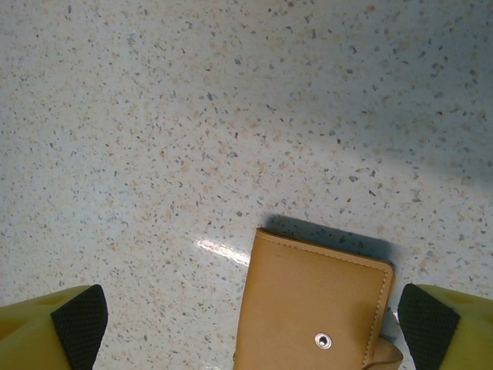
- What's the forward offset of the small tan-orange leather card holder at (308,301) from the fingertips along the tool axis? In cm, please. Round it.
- 5 centimetres from the fingertips.
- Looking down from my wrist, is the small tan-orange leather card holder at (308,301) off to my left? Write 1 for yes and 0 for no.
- 0
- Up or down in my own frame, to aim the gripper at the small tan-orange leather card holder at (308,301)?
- Go down.
